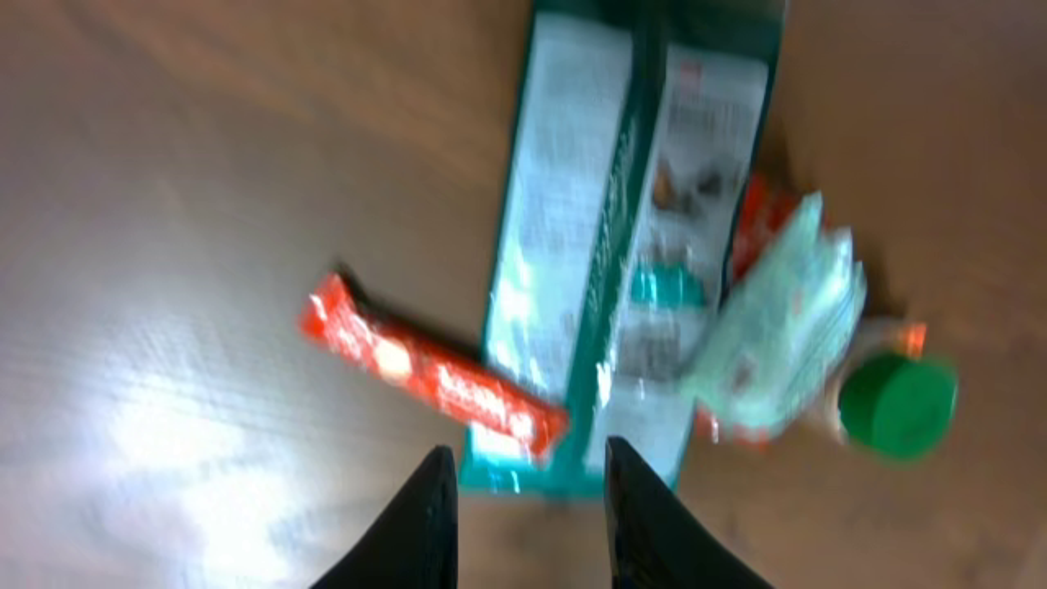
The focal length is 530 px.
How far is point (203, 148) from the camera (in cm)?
24.3
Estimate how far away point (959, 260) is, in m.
0.419
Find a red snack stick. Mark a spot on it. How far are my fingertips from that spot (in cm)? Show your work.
Where the fingertips would meet: at (517, 487), depth ~ 9.5 cm
Red snack stick: at (386, 346), depth ~ 28.3 cm
Forward = object depth - fingertip depth = 28.3 - 9.5 = 18.8 cm
Right of the fingertips ~ -7.0 cm
Down from the fingertips ~ -0.6 cm
Distance = sqrt(forward**2 + right**2 + down**2) = sqrt(18.8**2 + (-7.0)**2 + (-0.6)**2) = 20.1 cm
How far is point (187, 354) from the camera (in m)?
0.259
